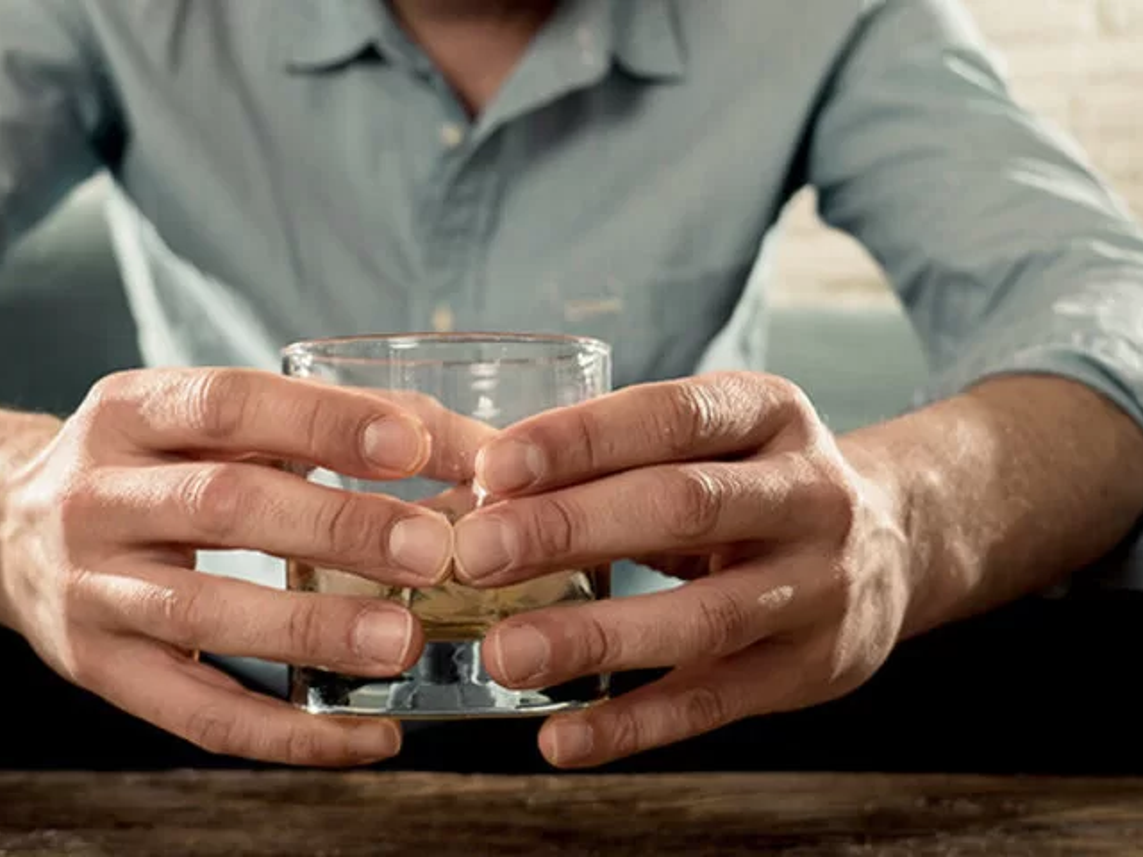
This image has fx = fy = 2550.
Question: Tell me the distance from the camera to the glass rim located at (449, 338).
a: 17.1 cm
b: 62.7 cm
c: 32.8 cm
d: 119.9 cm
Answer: b

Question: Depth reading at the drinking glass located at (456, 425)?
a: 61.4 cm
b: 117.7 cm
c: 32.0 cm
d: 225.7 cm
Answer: a

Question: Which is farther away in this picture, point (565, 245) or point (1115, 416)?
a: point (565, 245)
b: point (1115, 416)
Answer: a

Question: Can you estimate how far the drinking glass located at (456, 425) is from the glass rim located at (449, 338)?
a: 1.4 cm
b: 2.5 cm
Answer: b

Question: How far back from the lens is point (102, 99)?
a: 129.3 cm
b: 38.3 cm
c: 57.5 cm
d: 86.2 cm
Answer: a

